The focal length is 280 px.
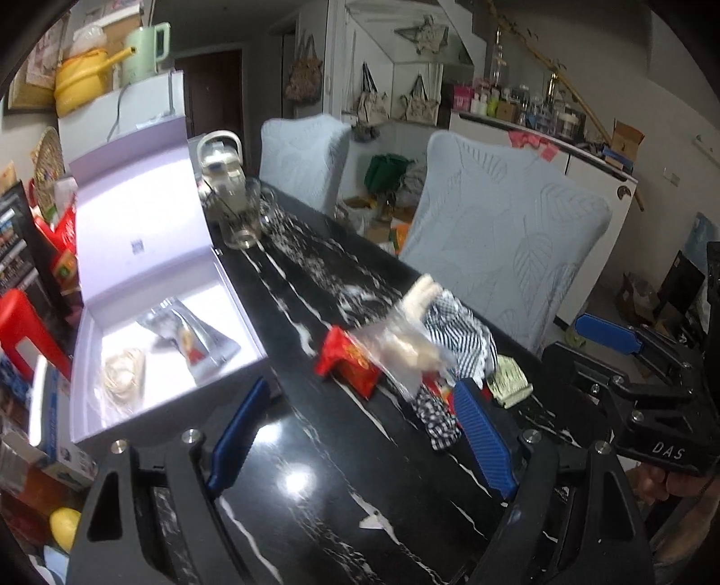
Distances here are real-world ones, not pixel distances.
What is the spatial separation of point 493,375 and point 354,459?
16.5 centimetres

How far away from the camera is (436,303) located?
273 mm

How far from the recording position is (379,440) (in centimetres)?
22.0

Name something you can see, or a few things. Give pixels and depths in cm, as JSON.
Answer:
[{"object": "silver packet", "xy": [194, 338], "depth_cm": 24.9}, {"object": "black marble table", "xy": [314, 450], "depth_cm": 21.0}]

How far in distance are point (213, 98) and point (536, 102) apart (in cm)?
350.3

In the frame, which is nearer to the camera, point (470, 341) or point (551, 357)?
point (551, 357)

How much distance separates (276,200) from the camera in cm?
62.9

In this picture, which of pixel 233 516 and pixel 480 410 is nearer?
pixel 480 410

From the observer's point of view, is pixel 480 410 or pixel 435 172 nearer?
pixel 480 410

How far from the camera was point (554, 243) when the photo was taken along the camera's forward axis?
431mm

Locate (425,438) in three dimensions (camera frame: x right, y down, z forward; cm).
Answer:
(6.0, 12.0, 22.2)

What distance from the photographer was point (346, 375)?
0.256 metres

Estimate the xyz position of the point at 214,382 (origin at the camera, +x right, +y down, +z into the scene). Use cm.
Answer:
(-11.5, 6.2, 19.4)

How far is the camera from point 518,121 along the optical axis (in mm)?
1105

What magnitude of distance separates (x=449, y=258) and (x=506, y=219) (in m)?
0.159

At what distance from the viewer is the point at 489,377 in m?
0.255

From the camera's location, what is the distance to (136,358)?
0.793ft

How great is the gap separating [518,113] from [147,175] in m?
1.693
